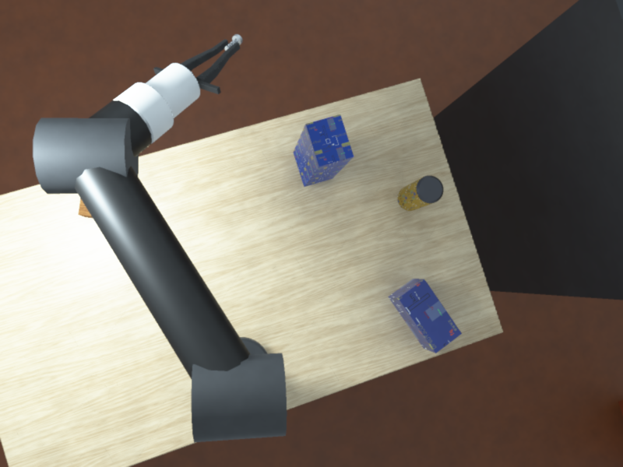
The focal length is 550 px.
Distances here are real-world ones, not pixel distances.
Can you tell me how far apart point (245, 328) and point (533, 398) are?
1357 mm

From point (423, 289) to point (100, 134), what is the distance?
67.6 centimetres

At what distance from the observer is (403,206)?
114.1 centimetres

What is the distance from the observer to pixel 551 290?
1423 mm

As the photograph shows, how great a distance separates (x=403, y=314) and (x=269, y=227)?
322mm

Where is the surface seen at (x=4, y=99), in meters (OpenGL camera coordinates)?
(-1.024, 0.448, -1.839)

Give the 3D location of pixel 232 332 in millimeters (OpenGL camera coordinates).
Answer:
(-89, -112, -624)

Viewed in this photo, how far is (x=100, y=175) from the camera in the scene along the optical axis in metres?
0.633

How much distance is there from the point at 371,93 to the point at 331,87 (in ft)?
2.785

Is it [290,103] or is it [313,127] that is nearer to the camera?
[313,127]

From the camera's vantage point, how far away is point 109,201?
62.8 centimetres

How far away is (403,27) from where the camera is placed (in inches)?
80.25

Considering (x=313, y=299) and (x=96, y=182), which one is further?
(x=313, y=299)

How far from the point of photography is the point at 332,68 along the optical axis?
1.993m

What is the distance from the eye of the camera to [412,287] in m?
1.078

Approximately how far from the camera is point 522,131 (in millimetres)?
1331

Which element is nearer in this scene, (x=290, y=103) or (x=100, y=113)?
(x=100, y=113)

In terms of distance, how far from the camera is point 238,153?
3.693 feet

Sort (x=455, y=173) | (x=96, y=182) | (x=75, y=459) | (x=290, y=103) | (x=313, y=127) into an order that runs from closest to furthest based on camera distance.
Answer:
1. (x=96, y=182)
2. (x=313, y=127)
3. (x=75, y=459)
4. (x=455, y=173)
5. (x=290, y=103)

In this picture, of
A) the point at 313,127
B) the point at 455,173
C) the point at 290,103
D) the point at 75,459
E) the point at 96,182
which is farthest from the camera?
the point at 290,103

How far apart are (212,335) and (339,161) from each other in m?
0.434

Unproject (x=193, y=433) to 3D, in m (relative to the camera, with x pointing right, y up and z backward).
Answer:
(-0.124, -0.210, -0.580)

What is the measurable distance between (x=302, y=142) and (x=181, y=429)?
0.599m
